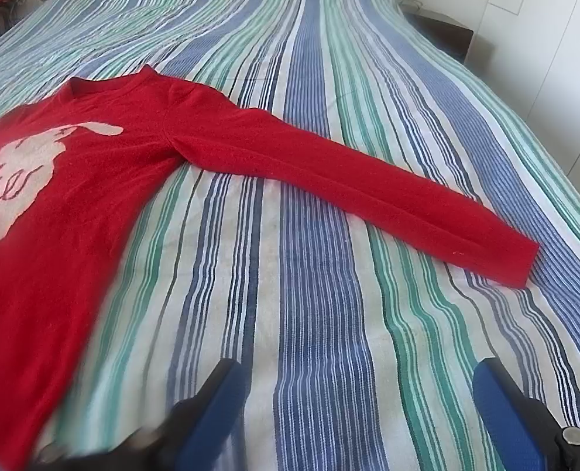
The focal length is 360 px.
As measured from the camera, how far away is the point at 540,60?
1.048 m

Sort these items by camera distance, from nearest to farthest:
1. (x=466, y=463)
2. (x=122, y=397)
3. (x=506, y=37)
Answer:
(x=466, y=463)
(x=122, y=397)
(x=506, y=37)

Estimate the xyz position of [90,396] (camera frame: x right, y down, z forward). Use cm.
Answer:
(-11.7, 8.5, 16.6)

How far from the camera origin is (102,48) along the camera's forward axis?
2.171ft

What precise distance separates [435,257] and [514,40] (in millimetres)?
1583

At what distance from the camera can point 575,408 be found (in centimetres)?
15.5

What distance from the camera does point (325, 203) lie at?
11.68 inches

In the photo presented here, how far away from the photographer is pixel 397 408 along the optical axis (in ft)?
0.534

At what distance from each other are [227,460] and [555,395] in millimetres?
197

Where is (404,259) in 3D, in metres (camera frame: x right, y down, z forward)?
(0.084, 0.017, 0.257)

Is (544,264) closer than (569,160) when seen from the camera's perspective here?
Yes

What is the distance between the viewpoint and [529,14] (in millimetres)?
1081

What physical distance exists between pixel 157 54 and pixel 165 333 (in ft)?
1.787

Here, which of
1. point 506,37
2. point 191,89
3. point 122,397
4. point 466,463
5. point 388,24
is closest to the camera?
point 466,463

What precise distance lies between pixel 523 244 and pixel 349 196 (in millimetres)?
155

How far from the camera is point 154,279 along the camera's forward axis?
0.232 metres

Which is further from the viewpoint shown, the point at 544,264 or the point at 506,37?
the point at 506,37

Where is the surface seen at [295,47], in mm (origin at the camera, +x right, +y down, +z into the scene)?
(-3, -334, 582)

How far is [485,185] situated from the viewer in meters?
0.326

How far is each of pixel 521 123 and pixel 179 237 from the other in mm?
443

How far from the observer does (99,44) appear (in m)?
0.709

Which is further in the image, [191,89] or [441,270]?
[191,89]

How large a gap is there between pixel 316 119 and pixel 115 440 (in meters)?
0.369
